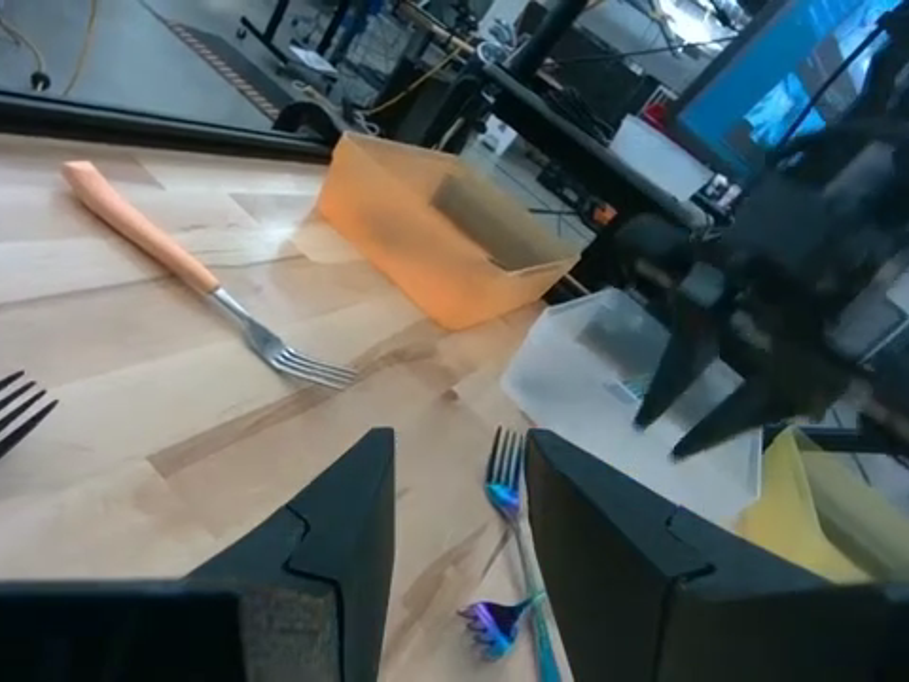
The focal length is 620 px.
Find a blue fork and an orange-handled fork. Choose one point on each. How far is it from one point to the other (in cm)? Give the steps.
Blue fork: pixel (491, 616), depth ≈ 27.2 cm
Orange-handled fork: pixel (95, 192), depth ≈ 33.7 cm
Difference in the image plane ≈ 29.3 cm
Depth difference = 33.7 - 27.2 = 6.5 cm
Distance = √(difference in the image plane² + depth difference²) = √(29.3² + 6.5²) = 30.0 cm
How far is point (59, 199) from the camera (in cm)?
33.4
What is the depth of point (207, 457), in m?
0.256
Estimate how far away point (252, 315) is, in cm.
35.5
